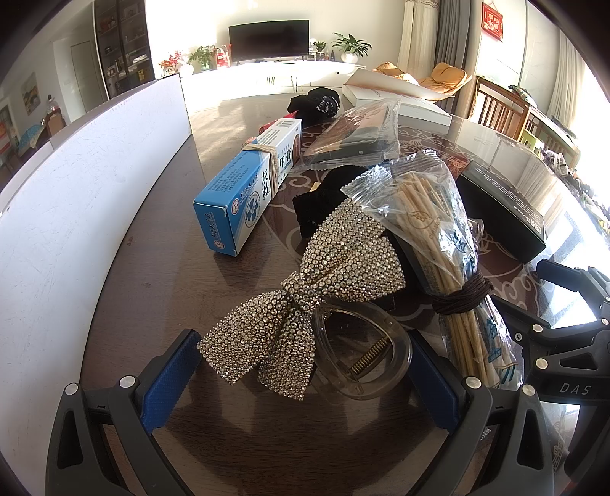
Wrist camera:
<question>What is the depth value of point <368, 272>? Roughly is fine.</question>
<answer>8 centimeters.</answer>
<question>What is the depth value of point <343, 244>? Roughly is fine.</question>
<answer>8 centimeters.</answer>
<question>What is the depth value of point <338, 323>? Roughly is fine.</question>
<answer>13 centimeters.</answer>
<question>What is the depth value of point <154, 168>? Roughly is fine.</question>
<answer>21 centimeters.</answer>
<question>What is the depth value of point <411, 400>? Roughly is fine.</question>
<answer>10 centimeters.</answer>
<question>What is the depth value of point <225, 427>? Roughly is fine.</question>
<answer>9 centimeters.</answer>
